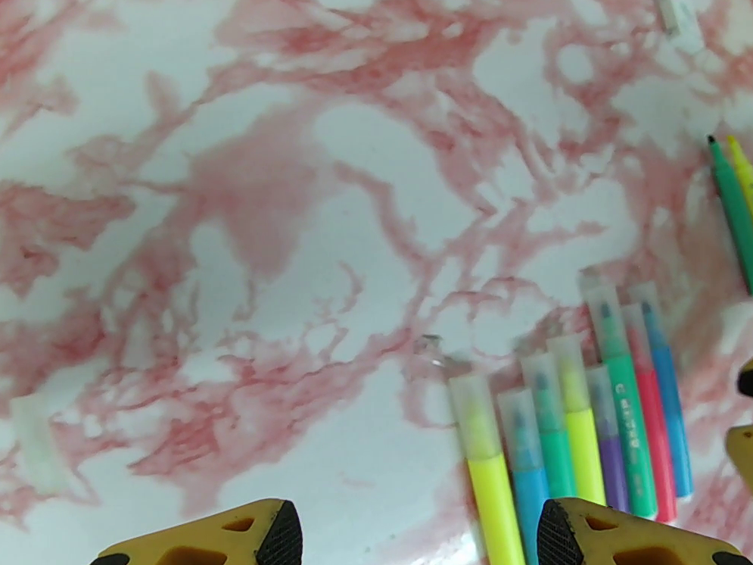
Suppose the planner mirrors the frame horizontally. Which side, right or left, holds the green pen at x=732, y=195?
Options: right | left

left

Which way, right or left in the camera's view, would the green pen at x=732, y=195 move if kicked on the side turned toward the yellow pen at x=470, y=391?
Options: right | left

right

